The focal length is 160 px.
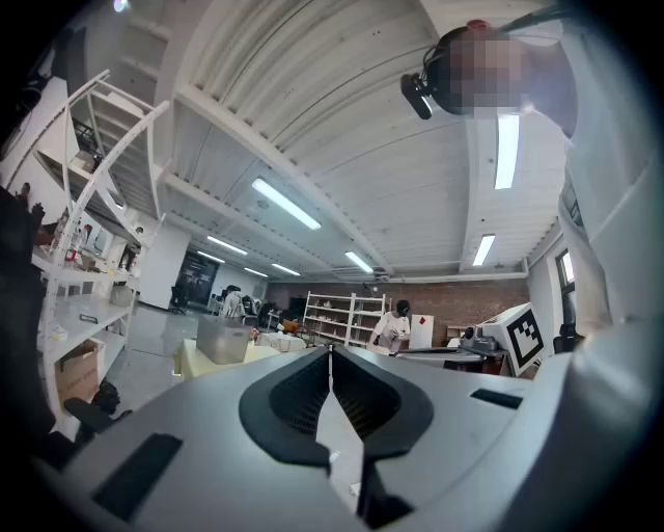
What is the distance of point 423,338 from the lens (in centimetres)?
341.1

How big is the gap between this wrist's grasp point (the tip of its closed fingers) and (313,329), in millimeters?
5993

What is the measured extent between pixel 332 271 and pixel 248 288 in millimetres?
3785

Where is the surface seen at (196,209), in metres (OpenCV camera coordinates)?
(-3.457, -1.584, 3.189)

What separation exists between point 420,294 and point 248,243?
5.764 meters

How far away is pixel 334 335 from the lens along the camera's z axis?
16.711ft

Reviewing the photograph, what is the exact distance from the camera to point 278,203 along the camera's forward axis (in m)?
2.132

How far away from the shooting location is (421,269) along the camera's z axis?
434.5 cm

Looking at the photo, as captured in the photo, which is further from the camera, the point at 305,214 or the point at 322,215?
the point at 322,215

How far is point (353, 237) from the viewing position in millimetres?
3126

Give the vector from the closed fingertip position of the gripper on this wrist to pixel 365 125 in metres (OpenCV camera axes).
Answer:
(0.355, -1.549, 1.147)

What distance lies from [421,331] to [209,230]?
22.671 feet

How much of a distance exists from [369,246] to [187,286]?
6.892 meters

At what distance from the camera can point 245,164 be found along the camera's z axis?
192.8 cm

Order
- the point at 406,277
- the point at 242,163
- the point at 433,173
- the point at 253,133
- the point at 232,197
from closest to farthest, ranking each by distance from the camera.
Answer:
the point at 253,133 → the point at 433,173 → the point at 242,163 → the point at 232,197 → the point at 406,277

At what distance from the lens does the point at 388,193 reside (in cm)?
211.3

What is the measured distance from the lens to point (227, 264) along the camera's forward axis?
18.774ft

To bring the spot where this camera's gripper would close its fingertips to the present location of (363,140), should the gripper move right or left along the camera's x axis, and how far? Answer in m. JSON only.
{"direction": "right", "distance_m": 0.360}

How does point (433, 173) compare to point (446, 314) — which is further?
point (446, 314)

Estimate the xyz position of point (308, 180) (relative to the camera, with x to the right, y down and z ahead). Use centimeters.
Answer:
(-31.4, -130.3, 207.4)

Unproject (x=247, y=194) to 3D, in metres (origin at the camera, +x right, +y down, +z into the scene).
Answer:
(-1.564, -1.430, 2.600)

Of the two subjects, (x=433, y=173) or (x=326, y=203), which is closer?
(x=433, y=173)

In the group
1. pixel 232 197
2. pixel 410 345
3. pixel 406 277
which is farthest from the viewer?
pixel 406 277

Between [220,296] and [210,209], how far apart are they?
12.440ft

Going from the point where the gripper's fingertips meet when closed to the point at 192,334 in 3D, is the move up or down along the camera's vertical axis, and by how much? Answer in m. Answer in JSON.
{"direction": "down", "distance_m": 1.615}

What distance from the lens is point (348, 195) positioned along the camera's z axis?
7.618 ft

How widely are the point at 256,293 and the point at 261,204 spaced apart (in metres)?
5.216
